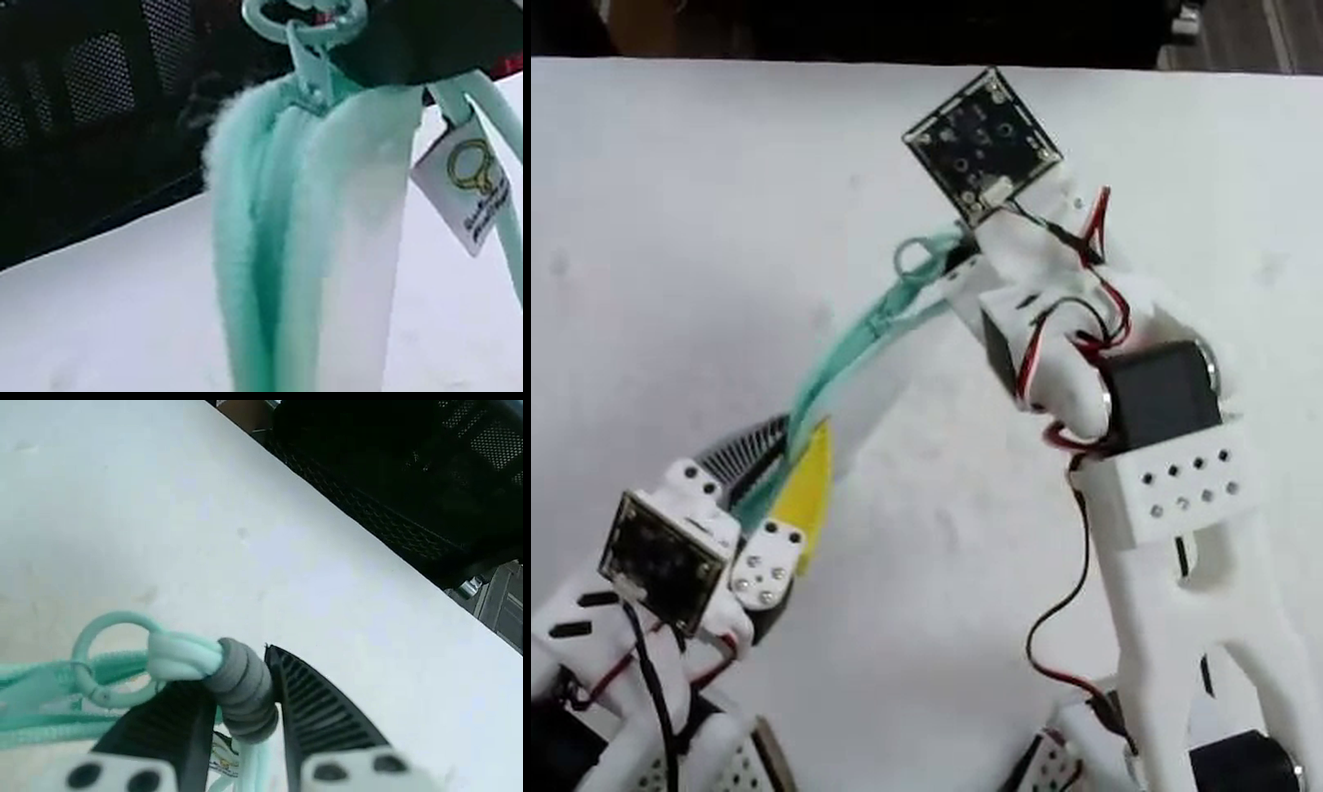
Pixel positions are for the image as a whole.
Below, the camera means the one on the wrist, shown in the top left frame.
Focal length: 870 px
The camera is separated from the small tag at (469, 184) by 0.224 m.
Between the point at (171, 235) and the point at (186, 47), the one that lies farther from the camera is the point at (186, 47).
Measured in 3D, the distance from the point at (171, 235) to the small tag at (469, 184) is 0.327 m.
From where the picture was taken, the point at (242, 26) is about 0.654 m away.
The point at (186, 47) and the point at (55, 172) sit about 0.132 m from each other.
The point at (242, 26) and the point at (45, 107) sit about 0.152 m from each other.
